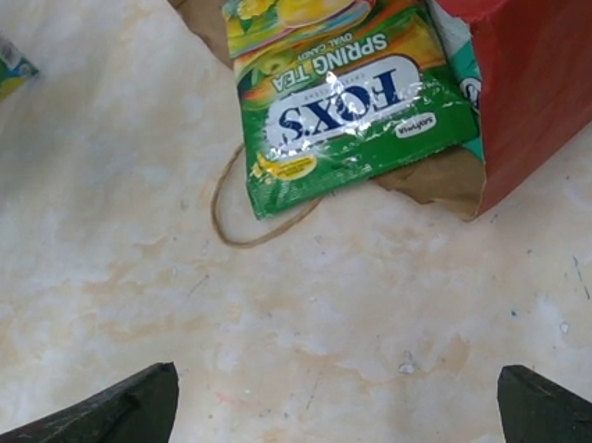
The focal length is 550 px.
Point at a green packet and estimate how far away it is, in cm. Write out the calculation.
Pixel: (349, 96)
Opposite edges: (241, 106), (434, 34)
Span in pixels = √((434 - 241)² + (106 - 34)²) = 206 px
True span ≈ 12.2 cm
Depth = focal length × true span / span in pixels = 550 × 12.2 / 206 = 32.6 cm
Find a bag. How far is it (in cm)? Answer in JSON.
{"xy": [566, 35], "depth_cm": 18.8}
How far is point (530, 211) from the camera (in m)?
0.299
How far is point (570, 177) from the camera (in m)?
0.297
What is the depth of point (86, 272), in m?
0.376
